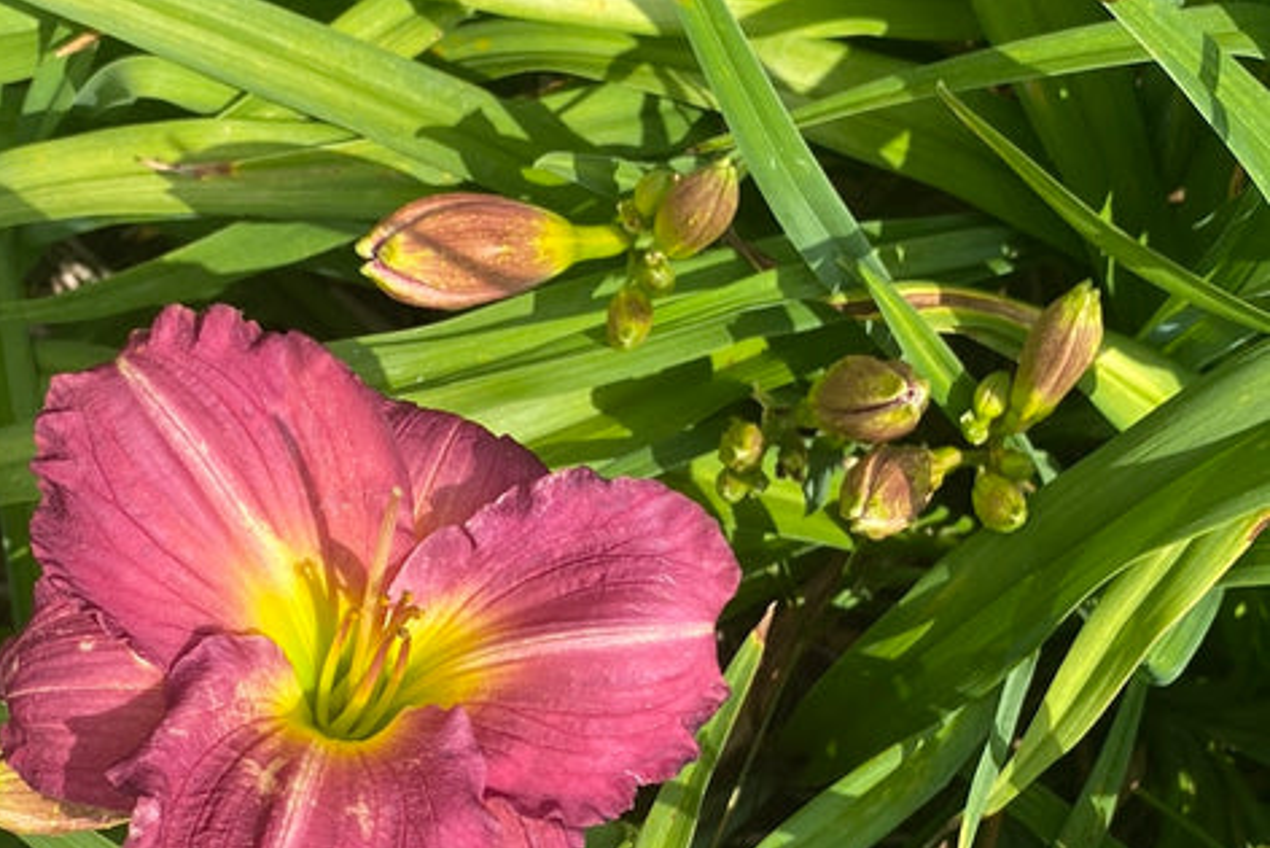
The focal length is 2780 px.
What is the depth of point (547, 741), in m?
0.440
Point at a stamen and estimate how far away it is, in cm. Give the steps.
Pixel: (359, 642)
Endpoints: (343, 738), (394, 491)
Apparent size = sqrt((394 - 343)^2 + (738 - 491)^2) = 252 px
Physical size: about 4.1 cm
Distance = focal length * physical size / apparent size = 2780 * 4.1 / 252 = 45.2 cm
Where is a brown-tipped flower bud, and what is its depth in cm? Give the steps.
Pixel: (474, 249)
Endpoints: (359, 254), (625, 238)
Apparent size = sqrt((625 - 359)^2 + (254 - 238)^2) = 266 px
Physical size: about 4.6 cm
Distance = focal length * physical size / apparent size = 2780 * 4.6 / 266 = 48.1 cm
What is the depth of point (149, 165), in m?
0.507
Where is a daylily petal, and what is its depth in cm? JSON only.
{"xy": [294, 833], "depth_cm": 42.1}
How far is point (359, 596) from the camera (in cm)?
45.5
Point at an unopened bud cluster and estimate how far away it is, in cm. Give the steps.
Pixel: (894, 413)
Endpoints: (719, 485), (1093, 359)
Apparent size = sqrt((1093 - 719)^2 + (485 - 359)^2) = 395 px
Physical size: about 6.7 cm
Distance = focal length * physical size / apparent size = 2780 * 6.7 / 395 = 47.2 cm
